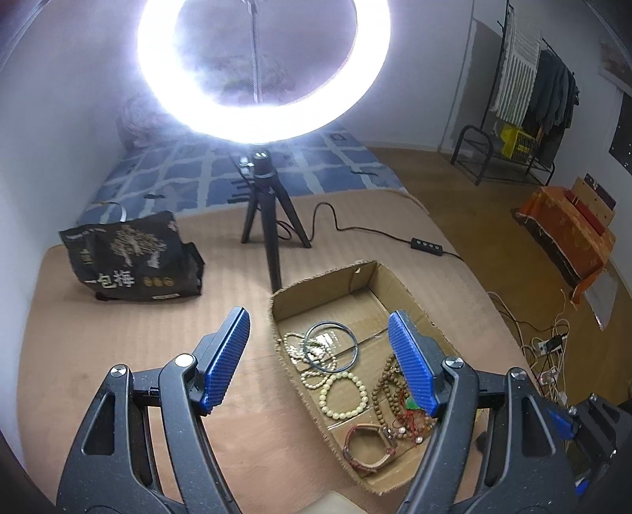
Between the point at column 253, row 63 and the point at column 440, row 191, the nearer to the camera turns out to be the point at column 253, row 63.
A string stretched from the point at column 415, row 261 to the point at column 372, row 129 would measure 147.6 cm.
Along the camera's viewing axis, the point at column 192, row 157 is 69.9 cm out.
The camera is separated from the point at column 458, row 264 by 43.4 cm.
